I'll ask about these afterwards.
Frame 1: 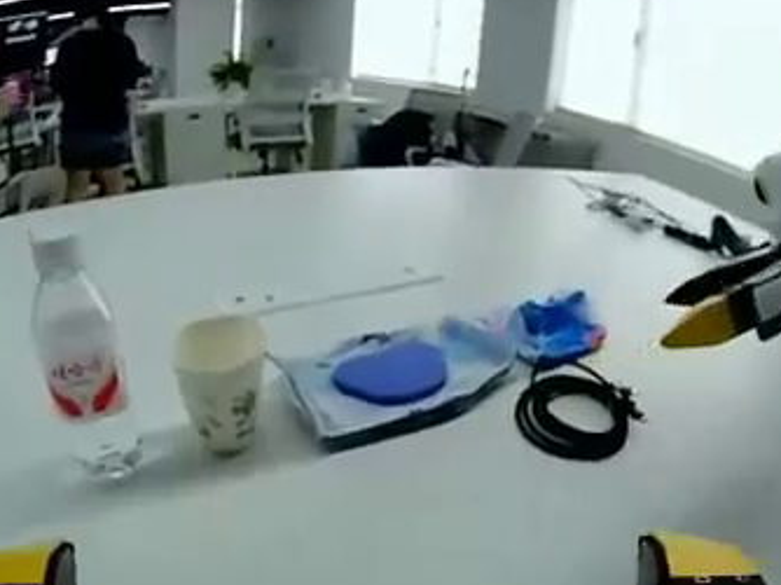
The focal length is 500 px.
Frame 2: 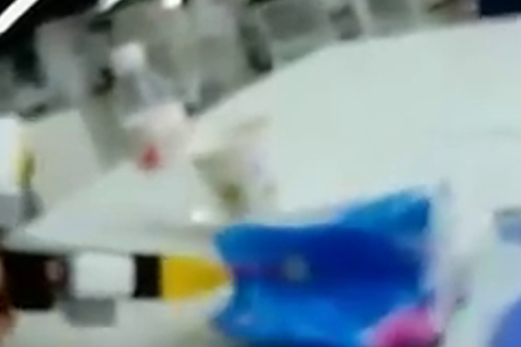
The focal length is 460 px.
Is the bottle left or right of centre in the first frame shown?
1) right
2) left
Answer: 2) left
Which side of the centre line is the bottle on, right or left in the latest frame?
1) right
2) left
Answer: 2) left
